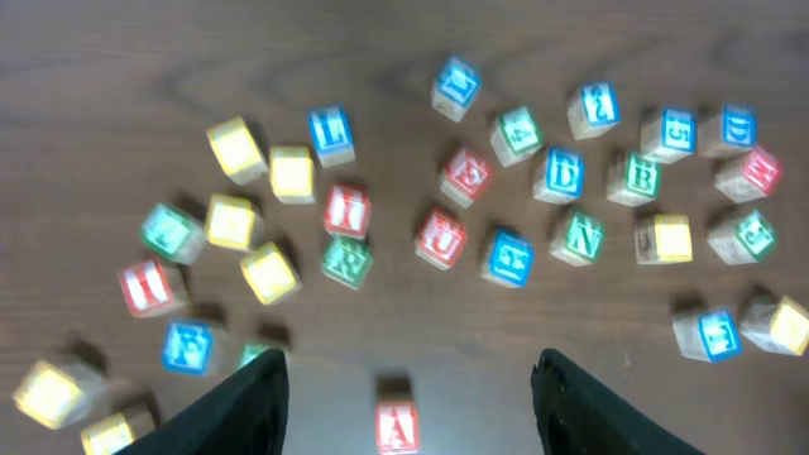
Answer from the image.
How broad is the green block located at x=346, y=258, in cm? 3.5 centimeters
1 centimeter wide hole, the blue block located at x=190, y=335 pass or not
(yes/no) no
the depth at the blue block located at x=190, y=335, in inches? 11.6 inches
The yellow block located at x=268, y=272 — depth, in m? 0.308 meters
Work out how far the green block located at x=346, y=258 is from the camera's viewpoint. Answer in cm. 31.6 centimeters
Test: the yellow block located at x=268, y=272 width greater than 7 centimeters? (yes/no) no
